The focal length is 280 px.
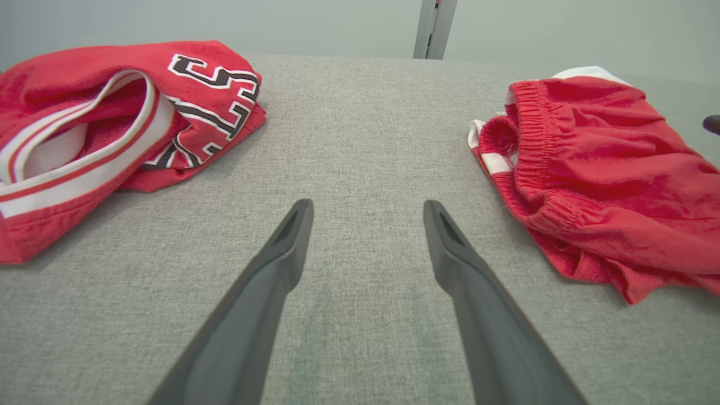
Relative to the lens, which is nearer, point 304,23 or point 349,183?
point 349,183

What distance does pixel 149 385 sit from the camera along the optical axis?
0.371 ft

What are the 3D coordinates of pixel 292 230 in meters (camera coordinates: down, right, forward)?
(0.012, -0.021, 0.088)

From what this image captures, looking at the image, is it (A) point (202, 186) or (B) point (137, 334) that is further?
(A) point (202, 186)

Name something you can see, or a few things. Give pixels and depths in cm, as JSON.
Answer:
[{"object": "jersey", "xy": [113, 124], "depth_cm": 16.1}, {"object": "shorts", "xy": [595, 162], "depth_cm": 16.2}]

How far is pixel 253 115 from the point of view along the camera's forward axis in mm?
215

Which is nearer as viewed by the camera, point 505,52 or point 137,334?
point 137,334

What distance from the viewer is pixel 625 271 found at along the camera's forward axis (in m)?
0.138

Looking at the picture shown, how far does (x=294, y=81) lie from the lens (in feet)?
0.960

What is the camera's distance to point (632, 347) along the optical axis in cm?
13.2

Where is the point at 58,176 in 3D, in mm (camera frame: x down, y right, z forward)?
(-10, -159, 137)

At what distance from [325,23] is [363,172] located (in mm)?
536

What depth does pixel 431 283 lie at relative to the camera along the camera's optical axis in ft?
0.483

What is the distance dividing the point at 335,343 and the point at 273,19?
64.9 centimetres

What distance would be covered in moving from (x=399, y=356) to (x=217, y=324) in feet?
0.308

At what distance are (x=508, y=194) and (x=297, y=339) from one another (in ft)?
0.494

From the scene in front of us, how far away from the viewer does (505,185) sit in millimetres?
182

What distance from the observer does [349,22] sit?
59.4cm
